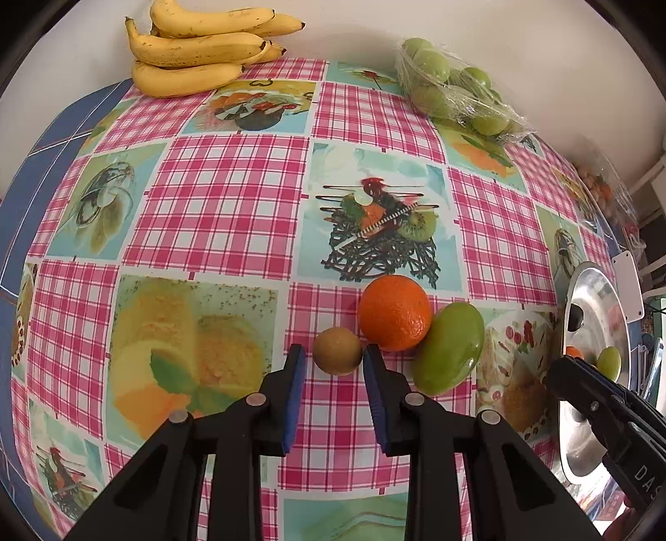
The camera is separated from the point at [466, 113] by 21.4 centimeters.
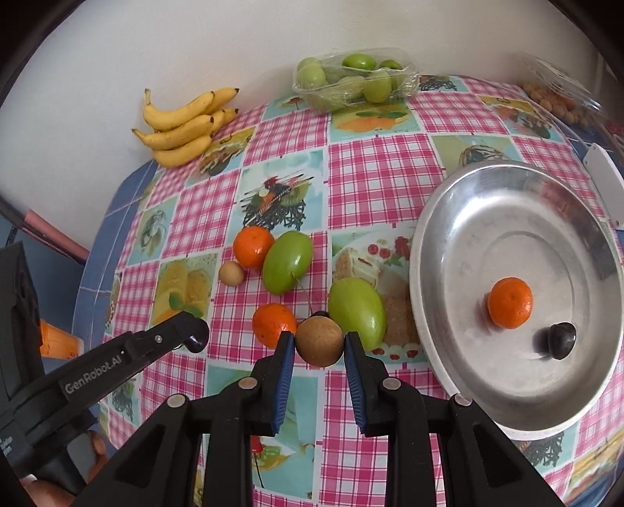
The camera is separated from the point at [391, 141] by 23.7 centimeters.
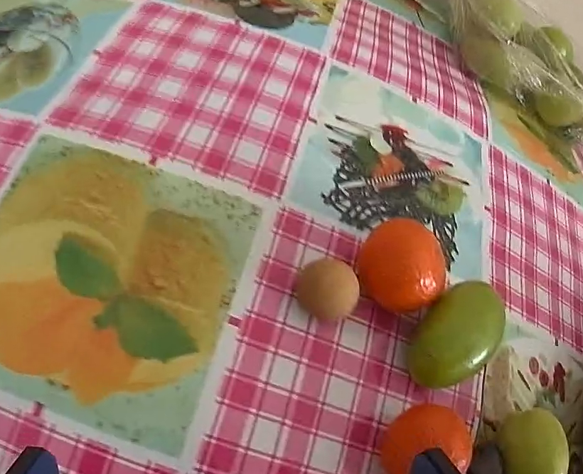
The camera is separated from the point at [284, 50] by 25.9 centimeters.
